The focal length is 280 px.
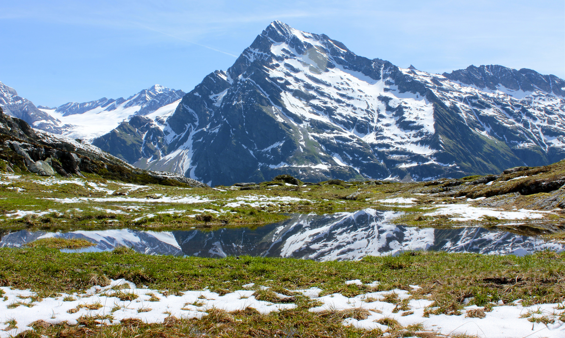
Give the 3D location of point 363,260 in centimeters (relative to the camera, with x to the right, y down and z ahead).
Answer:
(510, 575, 1744)

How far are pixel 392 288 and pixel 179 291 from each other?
28.9 feet

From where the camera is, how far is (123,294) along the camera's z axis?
10344mm

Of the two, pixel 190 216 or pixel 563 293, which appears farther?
pixel 190 216

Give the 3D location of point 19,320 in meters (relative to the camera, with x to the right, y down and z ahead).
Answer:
(-7.37, 4.23, 7.75)

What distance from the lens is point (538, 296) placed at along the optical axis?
8.38 metres

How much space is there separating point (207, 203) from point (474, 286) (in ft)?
139

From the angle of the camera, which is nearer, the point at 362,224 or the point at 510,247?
the point at 510,247

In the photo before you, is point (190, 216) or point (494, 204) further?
point (494, 204)

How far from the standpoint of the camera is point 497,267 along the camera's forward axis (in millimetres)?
12180

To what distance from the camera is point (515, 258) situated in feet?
45.0

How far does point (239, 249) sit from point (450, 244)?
61.1ft

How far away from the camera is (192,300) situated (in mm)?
10398

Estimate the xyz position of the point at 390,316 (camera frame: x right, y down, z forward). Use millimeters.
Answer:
(3416, 4665, 8766)

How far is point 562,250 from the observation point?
697 inches

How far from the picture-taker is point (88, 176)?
254 ft

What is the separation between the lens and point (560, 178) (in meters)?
47.7

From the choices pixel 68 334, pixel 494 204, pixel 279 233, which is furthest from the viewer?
pixel 494 204

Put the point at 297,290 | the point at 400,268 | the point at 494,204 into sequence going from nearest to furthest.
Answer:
the point at 297,290 < the point at 400,268 < the point at 494,204

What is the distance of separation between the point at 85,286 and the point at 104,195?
50.2 meters

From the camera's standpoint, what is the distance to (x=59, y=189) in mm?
52062

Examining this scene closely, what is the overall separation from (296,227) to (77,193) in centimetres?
4318

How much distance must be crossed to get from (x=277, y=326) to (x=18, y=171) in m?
84.4
